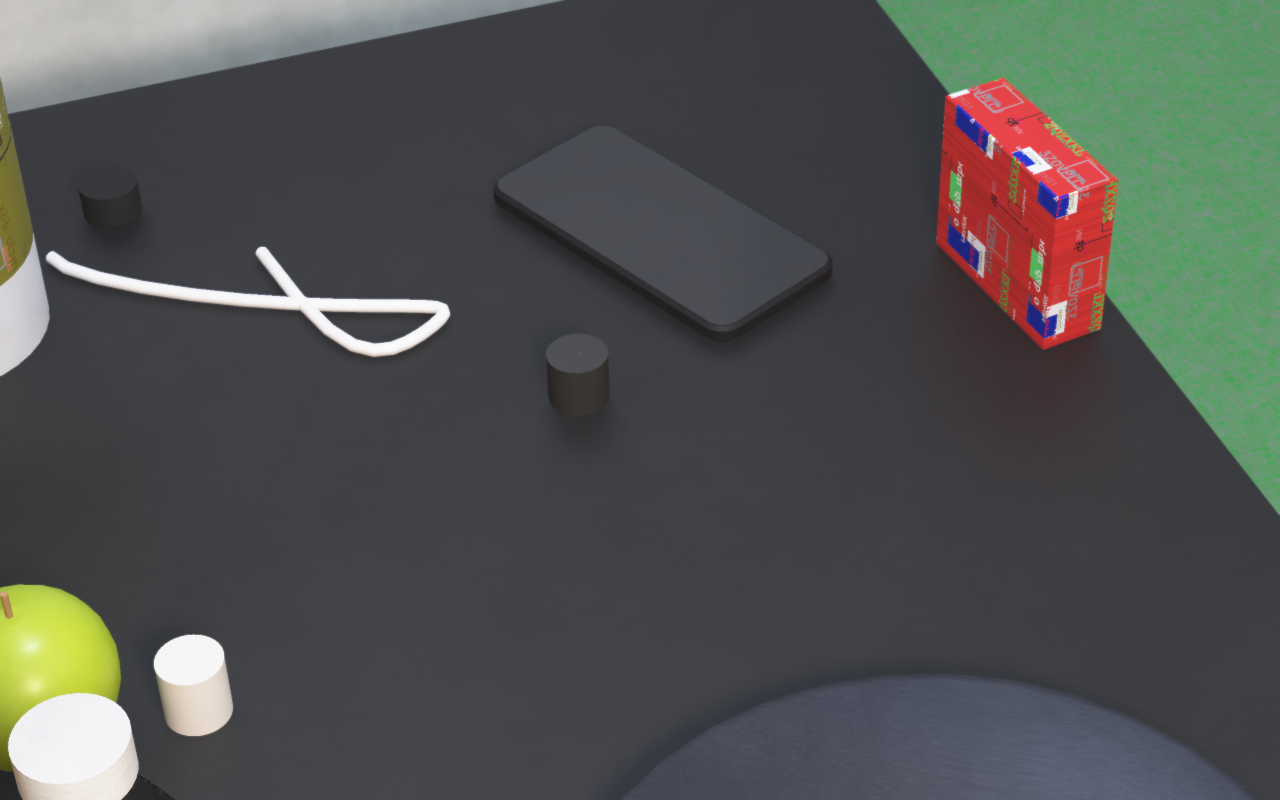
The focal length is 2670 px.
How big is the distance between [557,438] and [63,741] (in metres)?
0.393

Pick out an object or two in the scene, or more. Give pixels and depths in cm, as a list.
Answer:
- phone [663, 232]: 111.3 cm

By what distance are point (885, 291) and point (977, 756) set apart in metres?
0.266

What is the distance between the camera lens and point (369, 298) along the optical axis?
3.599 feet

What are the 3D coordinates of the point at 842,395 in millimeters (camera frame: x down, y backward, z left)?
(-2, -1044, -79)

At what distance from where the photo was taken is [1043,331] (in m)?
1.056

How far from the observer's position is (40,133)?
3.913 ft

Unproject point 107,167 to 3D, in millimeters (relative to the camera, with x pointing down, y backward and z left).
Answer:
(-100, -1145, 228)

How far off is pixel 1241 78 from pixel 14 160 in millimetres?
1949

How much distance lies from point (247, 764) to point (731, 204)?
13.70 inches

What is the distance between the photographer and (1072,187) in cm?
101.8

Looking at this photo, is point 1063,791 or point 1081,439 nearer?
point 1063,791

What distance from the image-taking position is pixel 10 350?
3.487 feet

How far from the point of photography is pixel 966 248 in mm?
1093

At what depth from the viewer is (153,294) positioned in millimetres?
1099

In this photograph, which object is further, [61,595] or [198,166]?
[198,166]

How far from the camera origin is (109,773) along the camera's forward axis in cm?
65.2

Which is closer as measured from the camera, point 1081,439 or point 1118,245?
point 1081,439
